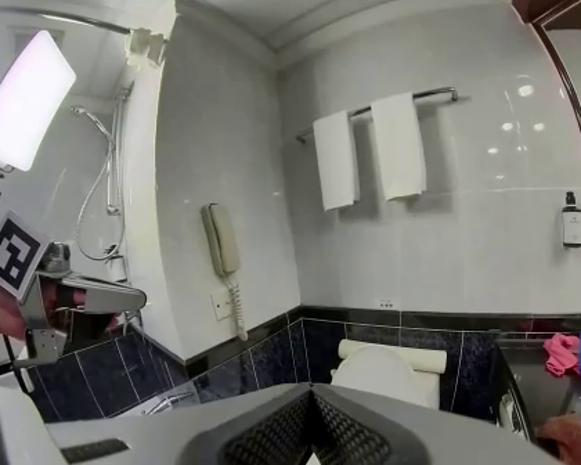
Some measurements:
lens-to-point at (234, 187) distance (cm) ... 73.9
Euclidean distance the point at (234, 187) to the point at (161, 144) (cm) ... 27.1
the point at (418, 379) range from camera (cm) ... 50.0
